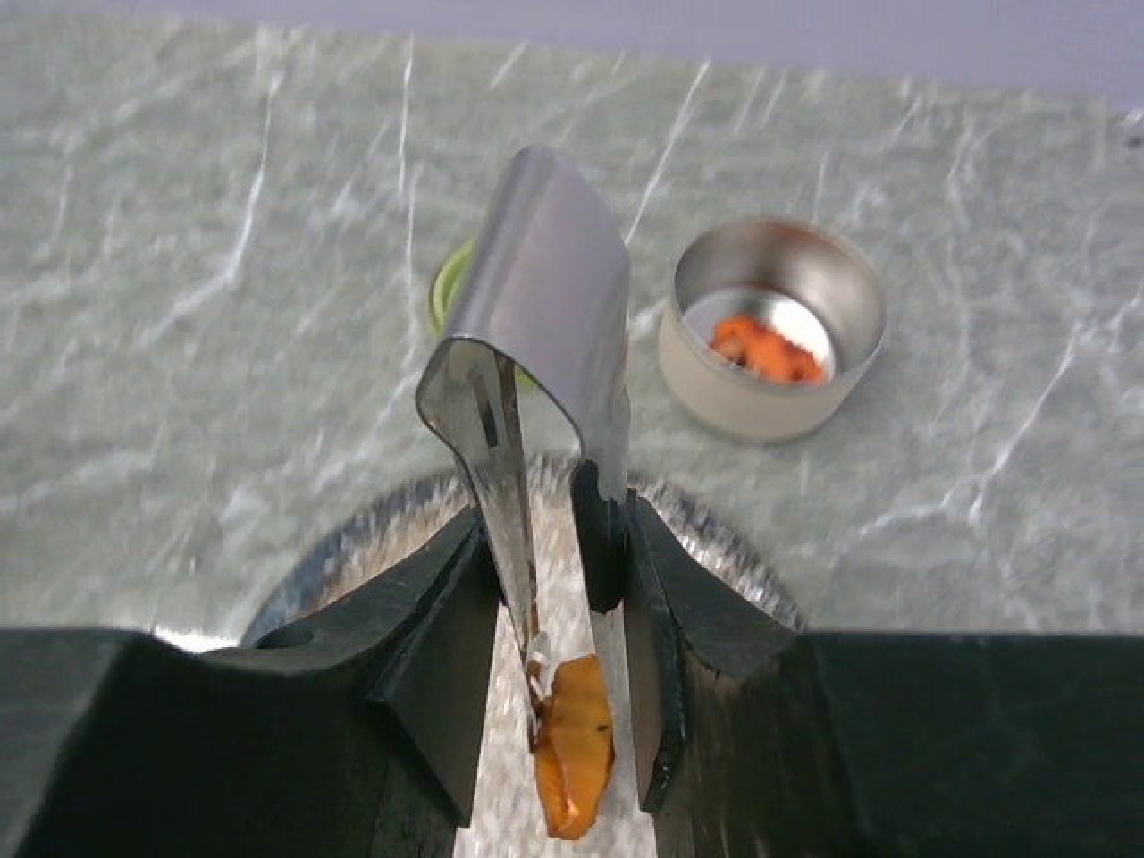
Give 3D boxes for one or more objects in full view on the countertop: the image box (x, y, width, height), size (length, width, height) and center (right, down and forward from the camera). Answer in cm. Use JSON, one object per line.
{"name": "metal bowl", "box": [660, 218, 227, 224], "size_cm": [11.7, 11.4, 6.3], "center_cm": [10.9, -5.2, 39.4]}

